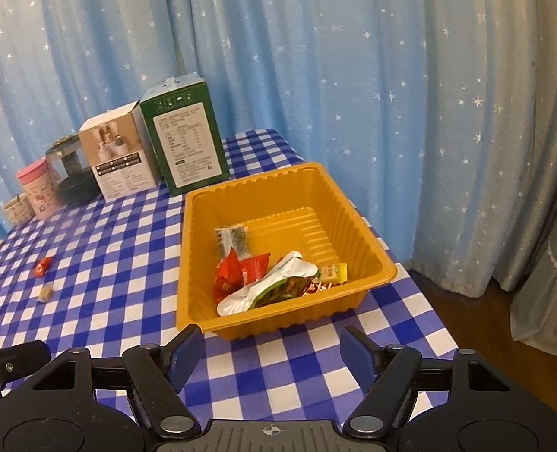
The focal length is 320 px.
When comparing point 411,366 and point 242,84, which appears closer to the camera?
point 411,366

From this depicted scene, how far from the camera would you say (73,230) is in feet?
1.94

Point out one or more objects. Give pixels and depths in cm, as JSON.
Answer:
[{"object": "orange tray", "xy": [315, 225], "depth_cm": 47.3}]

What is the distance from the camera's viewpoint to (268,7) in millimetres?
695

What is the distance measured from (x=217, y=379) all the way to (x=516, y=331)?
1235mm

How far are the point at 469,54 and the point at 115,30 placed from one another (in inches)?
39.14

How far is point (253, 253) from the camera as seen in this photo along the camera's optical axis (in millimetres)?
443

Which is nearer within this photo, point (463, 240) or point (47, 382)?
point (47, 382)

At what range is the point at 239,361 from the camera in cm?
30.7

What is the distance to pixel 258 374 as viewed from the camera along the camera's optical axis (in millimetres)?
293

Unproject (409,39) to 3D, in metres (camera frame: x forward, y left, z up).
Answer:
(0.740, -0.363, 0.525)

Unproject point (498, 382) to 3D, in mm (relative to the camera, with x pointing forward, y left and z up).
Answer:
(63, -58, -39)

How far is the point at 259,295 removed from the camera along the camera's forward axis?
1.077 feet

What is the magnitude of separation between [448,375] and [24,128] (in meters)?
1.28

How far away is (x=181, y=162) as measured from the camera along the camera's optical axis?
584mm

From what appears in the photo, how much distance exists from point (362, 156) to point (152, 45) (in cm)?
66.5

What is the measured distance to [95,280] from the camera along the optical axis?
1.463ft
